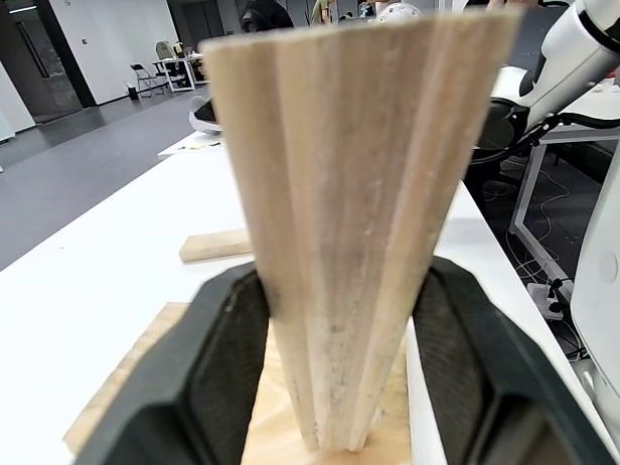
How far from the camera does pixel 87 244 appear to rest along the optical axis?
0.446 m

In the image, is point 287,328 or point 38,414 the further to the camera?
point 38,414

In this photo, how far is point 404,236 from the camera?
0.065m

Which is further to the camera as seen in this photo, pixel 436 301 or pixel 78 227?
pixel 78 227

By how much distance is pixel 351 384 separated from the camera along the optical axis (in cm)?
10.2

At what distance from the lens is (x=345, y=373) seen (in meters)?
0.096

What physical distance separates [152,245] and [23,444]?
0.841ft

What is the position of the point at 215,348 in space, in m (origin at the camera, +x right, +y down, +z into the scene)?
(-0.018, 0.023, 0.059)

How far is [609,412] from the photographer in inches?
8.09

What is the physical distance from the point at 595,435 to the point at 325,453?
6.11 inches

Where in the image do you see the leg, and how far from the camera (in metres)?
(347,194), 0.060 metres

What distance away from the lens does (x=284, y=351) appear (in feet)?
0.327

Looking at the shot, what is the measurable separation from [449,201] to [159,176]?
69.5 cm

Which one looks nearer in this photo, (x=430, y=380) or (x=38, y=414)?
(x=430, y=380)

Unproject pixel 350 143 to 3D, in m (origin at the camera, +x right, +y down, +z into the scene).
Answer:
(0.007, -0.016, 0.055)

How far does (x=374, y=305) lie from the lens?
0.251ft

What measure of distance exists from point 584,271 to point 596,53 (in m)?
0.209

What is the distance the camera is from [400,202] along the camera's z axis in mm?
61
